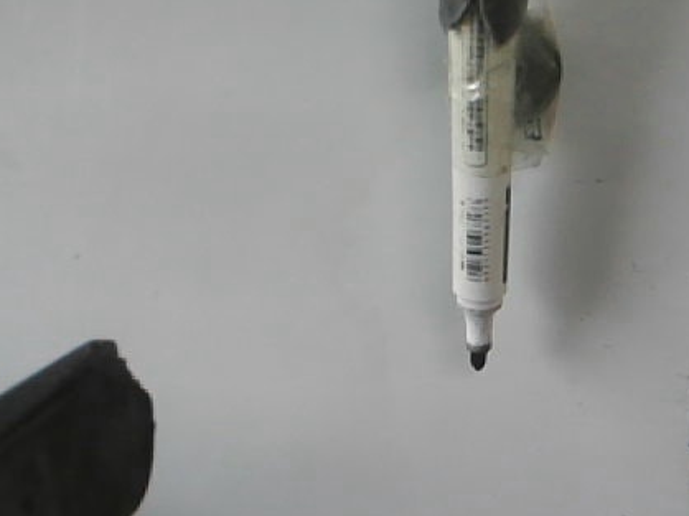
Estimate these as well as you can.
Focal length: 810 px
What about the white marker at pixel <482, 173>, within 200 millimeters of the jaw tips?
Yes
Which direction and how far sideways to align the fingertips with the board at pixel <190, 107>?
Looks like 64 millimeters to the left.
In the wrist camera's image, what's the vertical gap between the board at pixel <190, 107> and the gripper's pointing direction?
Go 22 millimeters up.
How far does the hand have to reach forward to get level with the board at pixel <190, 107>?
Estimated 131 millimeters.
